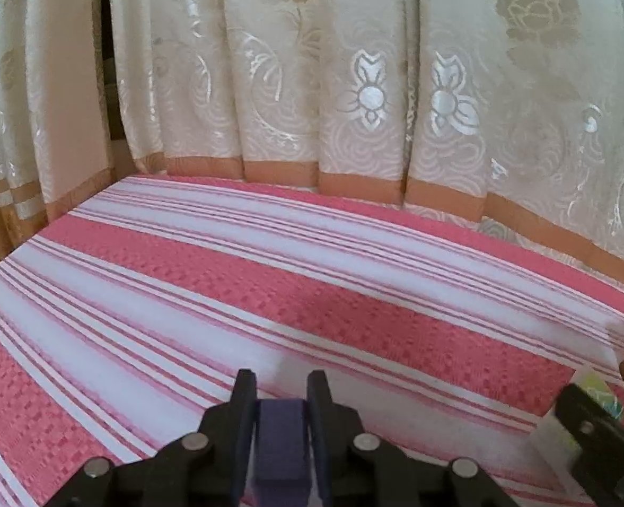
[request] How much larger is the depth of the spot at pixel (348, 204) than that of the spot at pixel (389, 61) in metres? Tell me briefly.
[reply] Roughly 0.090m farther from the camera.
[request] the depth at the spot at pixel (536, 346) in metres? Tell me briefly.
[reply] Around 0.193m.
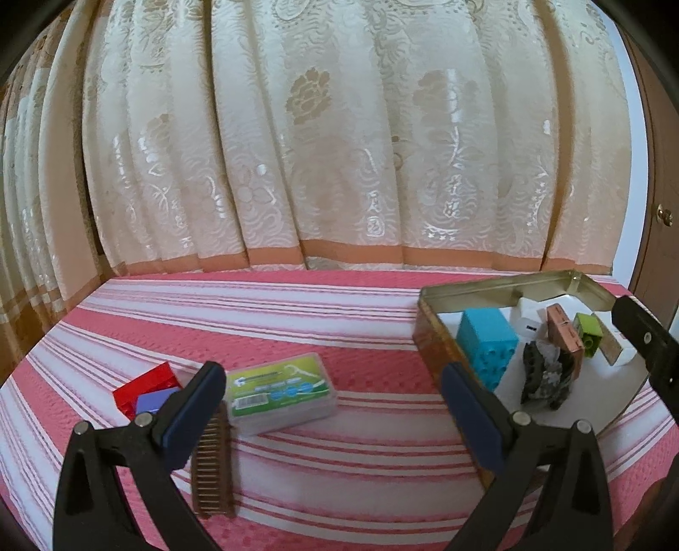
[request] How much larger is the depth of the spot at pixel (550, 269) than that of the spot at pixel (188, 442) in metres? Tell me briefly.
[reply] Roughly 0.284m farther from the camera.
[request] the depth at the spot at pixel (280, 292) in metres? Tell me briefly.
[reply] Around 0.347m.
